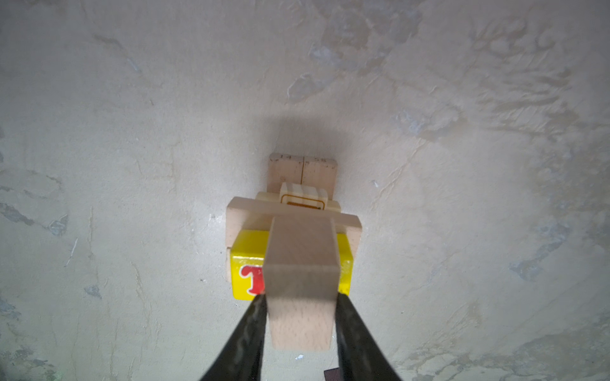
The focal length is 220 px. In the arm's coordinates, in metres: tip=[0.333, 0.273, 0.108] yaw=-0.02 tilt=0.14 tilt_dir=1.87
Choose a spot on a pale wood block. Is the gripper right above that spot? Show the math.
Pale wood block: pixel (301, 250)
Going straight down, the gripper lands at: (299, 310)
Offset right in the picture ~ 0.000 m
Offset up in the picture ~ 0.027 m
Picture right, in the arm's axes = (cos(yaw), sin(yaw)) = (cos(-0.02), sin(-0.02)) = (1.000, -0.020)
Picture up, in the arm's axes = (-sin(yaw), cos(yaw)) = (0.020, 1.000)
Move = offset right * picture right + offset up * picture up = 0.000 * (1.000, -0.020) + 0.027 * (0.020, 1.000) = (0.001, 0.027) m
Goal = tip + move = (0.333, 0.273) + (0.001, 0.027) = (0.334, 0.300) m
Length of the move = sqrt(0.001**2 + 0.027**2) = 0.027 m
Lined up (within 0.02 m)? 0.027 >= 0.02, so no
